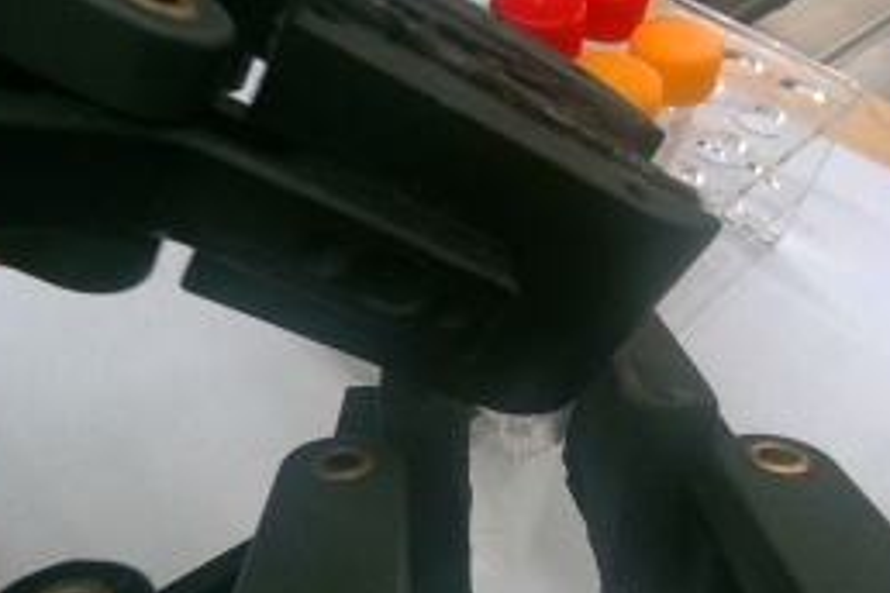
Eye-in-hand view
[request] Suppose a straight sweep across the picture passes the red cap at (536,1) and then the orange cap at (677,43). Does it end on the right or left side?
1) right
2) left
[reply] 1
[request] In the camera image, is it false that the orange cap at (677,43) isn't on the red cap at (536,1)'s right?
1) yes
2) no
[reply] 1
